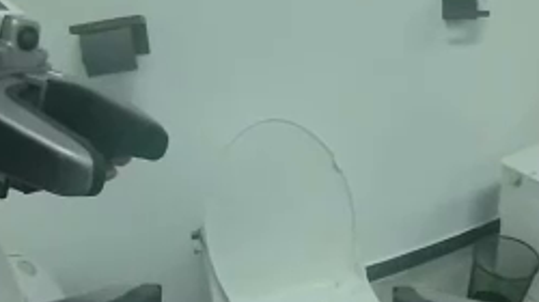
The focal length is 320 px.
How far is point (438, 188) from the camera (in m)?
1.193
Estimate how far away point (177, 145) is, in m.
0.932
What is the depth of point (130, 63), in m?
0.770
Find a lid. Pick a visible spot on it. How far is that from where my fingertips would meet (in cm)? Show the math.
Where the fingertips would meet: at (250, 280), depth ≈ 10.7 cm
Lid: at (281, 216), depth ≈ 72.3 cm
Ahead = object depth − fingertip depth = 72.3 − 10.7 = 61.6 cm
Right of the fingertips ≈ 3.1 cm
Down from the fingertips ≈ 14.9 cm
Straight-line distance = √(ahead² + right² + down²) = √(61.6² + 3.1² + 14.9²) = 63.5 cm
